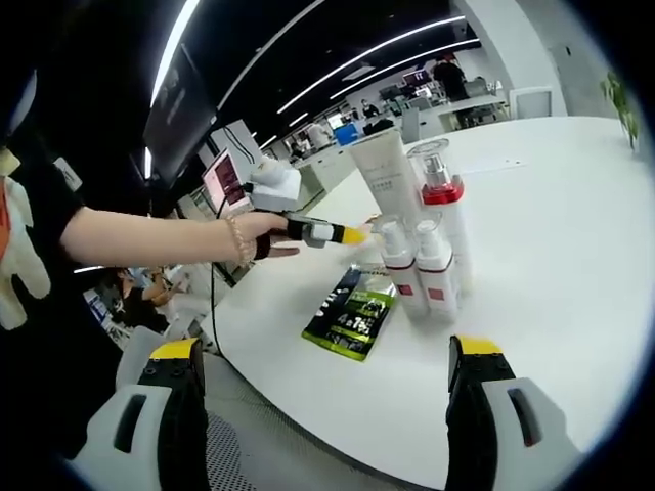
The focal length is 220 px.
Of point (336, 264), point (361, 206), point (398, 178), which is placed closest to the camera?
point (398, 178)

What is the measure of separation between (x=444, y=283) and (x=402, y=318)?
9.1 cm

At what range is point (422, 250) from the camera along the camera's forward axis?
0.162 metres

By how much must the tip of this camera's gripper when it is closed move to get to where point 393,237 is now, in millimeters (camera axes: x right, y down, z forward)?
(48, -62, 53)

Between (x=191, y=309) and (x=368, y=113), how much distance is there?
17.807 feet

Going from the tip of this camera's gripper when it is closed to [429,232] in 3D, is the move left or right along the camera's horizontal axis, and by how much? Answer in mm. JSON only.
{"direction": "right", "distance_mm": 67}

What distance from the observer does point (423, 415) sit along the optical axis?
0.129m

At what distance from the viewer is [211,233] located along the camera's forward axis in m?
0.251

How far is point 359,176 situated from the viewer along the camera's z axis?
91.0 cm

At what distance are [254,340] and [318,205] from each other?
23.62 inches

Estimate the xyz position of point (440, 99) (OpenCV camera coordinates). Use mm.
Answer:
(2543, -3223, 3444)

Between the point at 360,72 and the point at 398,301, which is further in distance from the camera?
the point at 360,72

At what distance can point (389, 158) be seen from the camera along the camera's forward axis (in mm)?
179

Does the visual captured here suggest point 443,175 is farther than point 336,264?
No

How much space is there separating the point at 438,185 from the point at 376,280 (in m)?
0.181

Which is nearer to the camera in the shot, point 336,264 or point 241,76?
point 336,264

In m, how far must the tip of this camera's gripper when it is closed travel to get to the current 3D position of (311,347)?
0.166

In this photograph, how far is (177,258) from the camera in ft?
0.770

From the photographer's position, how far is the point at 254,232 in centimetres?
28.0

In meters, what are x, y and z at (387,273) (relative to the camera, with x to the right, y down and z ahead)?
(0.093, 0.041, 0.311)

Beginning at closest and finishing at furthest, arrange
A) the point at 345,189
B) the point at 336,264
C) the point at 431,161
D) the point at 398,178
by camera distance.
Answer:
the point at 431,161 < the point at 398,178 < the point at 336,264 < the point at 345,189

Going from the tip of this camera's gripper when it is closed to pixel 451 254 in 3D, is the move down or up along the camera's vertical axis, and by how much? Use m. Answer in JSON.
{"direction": "up", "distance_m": 0.048}

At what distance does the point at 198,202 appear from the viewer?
181.63 inches

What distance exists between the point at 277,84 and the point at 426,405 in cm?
503.2

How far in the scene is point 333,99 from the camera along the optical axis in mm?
4613

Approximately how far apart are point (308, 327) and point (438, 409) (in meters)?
0.215

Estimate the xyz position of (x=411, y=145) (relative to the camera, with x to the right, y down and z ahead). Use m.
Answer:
(0.444, -0.513, 0.957)
